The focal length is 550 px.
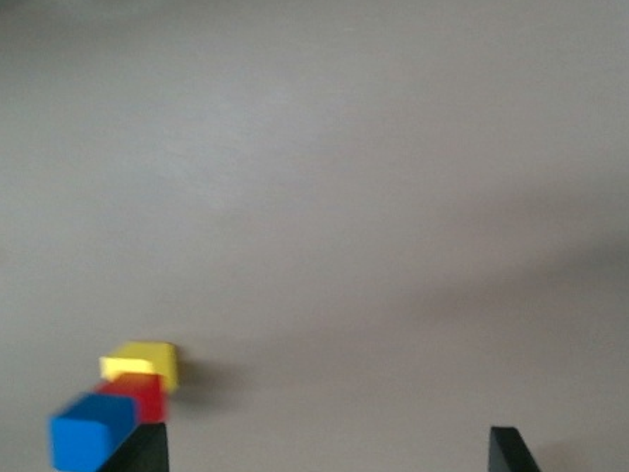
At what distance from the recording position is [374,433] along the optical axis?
572 mm

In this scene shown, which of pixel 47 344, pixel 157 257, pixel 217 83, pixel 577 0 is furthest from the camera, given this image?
pixel 47 344

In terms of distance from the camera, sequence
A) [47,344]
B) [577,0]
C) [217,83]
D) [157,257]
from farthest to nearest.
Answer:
1. [47,344]
2. [157,257]
3. [217,83]
4. [577,0]

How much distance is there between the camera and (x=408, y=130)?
510 millimetres

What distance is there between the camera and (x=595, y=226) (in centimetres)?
48.8

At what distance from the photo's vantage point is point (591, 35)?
0.461 m

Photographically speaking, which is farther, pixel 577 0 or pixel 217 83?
pixel 217 83

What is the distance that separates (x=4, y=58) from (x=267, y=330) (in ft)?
1.256

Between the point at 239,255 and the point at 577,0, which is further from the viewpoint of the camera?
the point at 239,255

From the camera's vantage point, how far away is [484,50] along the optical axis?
0.483m

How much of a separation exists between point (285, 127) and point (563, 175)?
0.876ft

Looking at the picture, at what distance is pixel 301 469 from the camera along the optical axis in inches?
23.55

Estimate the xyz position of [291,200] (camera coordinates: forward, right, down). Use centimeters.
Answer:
(54.7, -2.2, -3.5)

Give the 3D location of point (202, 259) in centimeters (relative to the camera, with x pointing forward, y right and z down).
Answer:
(57.8, -11.4, 2.5)

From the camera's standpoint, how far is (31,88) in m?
0.583

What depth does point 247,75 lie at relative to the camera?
534 millimetres

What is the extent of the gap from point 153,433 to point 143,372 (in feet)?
1.475

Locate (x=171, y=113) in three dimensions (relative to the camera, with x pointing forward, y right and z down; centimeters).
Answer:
(55.6, -14.0, -12.1)

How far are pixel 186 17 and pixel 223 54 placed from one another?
0.049 meters

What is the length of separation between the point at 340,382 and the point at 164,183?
0.273 m

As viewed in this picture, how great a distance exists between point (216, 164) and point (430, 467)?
0.386m

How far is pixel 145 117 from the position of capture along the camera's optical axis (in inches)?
22.15

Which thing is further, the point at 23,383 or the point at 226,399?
the point at 23,383
